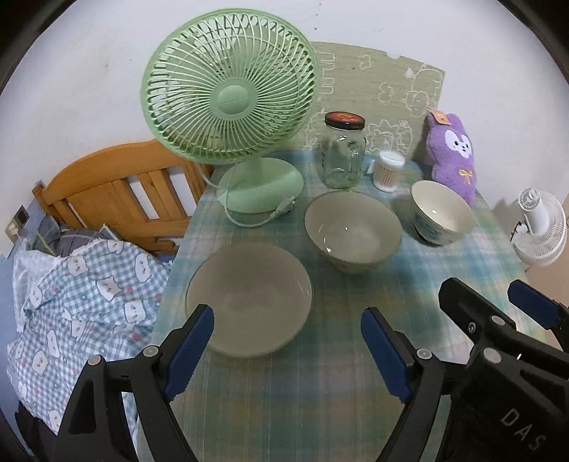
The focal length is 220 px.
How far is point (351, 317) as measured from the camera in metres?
0.254

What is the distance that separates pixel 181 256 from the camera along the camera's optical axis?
324 mm

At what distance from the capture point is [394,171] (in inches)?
14.48

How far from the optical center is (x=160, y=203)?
1.908 ft

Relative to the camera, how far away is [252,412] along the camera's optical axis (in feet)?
0.615

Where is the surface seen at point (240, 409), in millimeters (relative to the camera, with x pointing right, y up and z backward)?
(-51, -178, -189)

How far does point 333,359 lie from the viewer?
223 mm

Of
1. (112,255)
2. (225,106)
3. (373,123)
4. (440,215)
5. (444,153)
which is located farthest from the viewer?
(112,255)

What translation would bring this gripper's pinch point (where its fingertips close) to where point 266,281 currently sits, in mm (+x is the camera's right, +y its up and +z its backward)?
(-23, -4, -118)

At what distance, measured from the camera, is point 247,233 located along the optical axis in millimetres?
347

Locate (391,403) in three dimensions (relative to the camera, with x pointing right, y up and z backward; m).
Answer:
(0.119, -0.177, -0.181)

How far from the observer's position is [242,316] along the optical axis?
23.3 cm

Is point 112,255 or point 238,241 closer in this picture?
point 238,241

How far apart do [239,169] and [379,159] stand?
28.0 cm

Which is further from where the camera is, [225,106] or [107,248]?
[107,248]

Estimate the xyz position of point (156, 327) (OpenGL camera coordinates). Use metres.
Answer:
(-0.180, -0.110, -0.248)

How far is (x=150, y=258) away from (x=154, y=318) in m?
0.211

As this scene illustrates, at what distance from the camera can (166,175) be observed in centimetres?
51.5

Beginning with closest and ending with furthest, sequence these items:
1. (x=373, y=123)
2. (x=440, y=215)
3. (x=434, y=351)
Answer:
(x=434, y=351) → (x=440, y=215) → (x=373, y=123)

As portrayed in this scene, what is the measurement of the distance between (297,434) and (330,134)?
43.2cm

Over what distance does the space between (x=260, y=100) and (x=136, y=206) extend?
24.30 inches

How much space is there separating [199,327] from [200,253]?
0.831 feet

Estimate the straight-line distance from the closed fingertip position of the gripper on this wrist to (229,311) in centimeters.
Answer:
12.8

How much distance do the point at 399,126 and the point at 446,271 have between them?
1.151 ft

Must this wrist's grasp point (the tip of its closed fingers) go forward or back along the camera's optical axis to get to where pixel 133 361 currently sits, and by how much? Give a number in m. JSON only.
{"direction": "back", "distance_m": 0.070}

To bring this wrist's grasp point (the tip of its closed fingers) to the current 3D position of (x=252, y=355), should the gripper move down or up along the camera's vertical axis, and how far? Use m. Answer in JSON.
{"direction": "down", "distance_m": 0.055}
